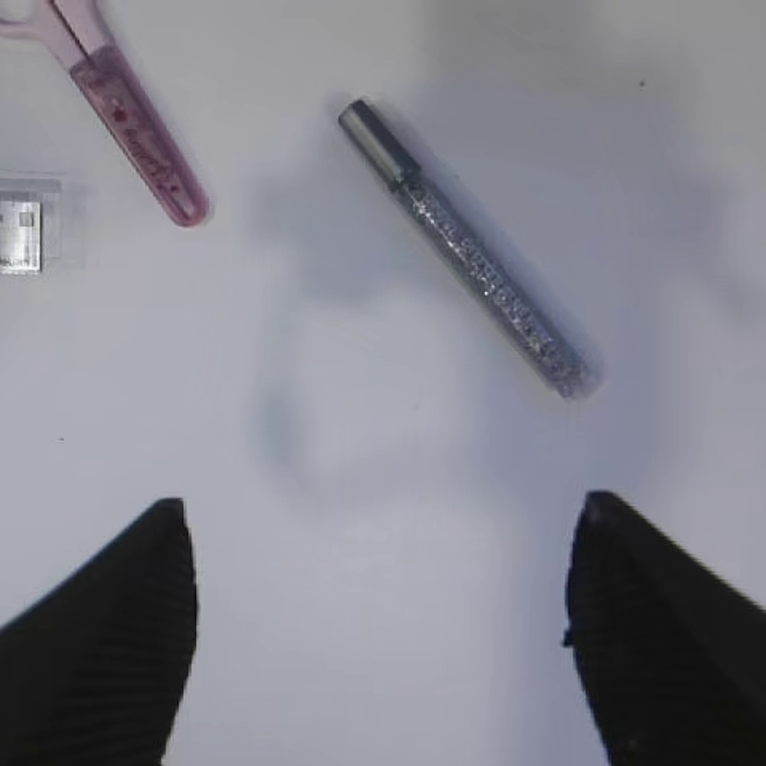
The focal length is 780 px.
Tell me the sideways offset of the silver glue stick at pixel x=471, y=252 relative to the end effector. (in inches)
It's 1.4 inches right.
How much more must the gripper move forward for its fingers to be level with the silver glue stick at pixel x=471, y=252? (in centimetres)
I'd say 16.2 centimetres.
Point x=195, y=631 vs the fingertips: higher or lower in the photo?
Point x=195, y=631 is lower in the photo.
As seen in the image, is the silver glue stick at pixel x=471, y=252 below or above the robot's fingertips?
In the image, the silver glue stick at pixel x=471, y=252 is above the robot's fingertips.
